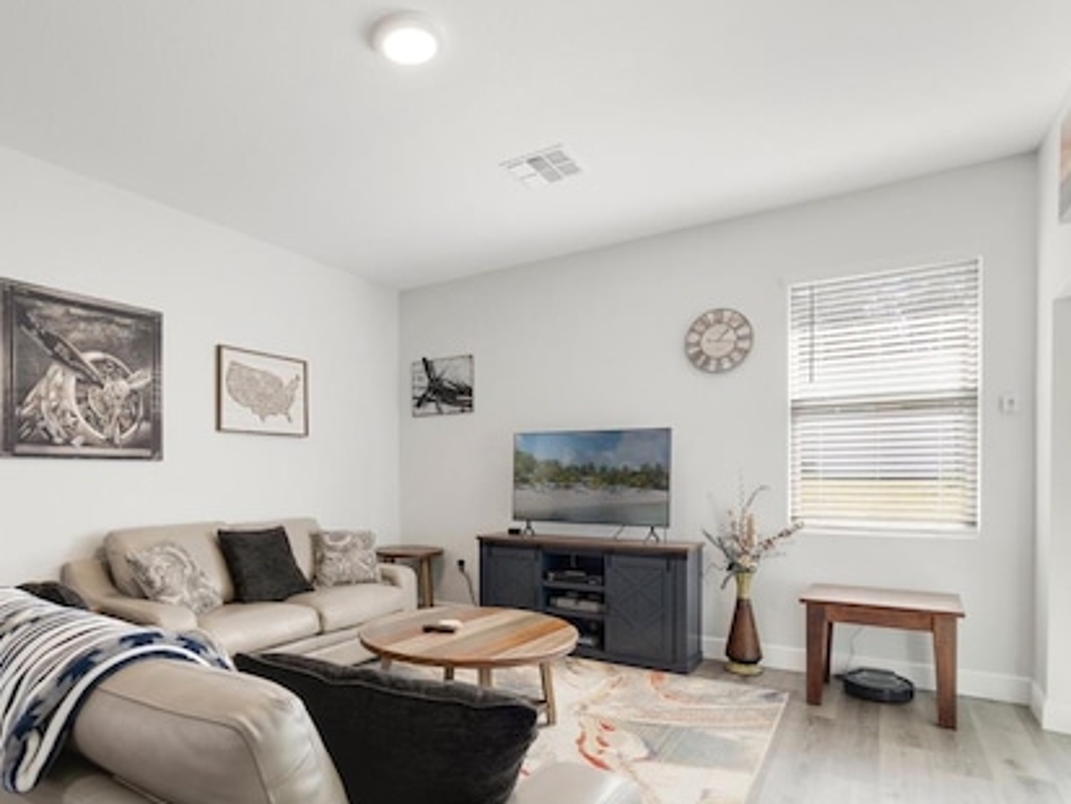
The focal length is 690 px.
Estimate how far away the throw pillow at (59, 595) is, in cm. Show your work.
Endpoints: (19, 584), (92, 609)
True span ≈ 30.9 cm
Apparent span = √((92 − 19)² + (609 − 584)²) = 77 px
Depth = focal length × true span ÷ apparent span = 690 × 30.9 ÷ 77 = 276.9 cm
